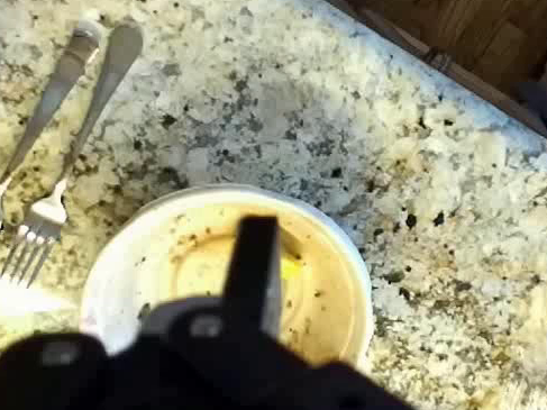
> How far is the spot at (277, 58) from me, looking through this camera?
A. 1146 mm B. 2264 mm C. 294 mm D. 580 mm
D
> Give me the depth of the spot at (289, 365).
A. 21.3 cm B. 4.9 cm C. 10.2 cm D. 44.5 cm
C
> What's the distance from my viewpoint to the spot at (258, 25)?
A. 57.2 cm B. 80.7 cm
A
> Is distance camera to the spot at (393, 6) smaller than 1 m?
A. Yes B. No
B
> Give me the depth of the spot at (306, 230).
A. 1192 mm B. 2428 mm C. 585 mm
C
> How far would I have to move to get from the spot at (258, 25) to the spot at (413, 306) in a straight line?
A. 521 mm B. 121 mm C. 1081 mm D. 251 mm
D
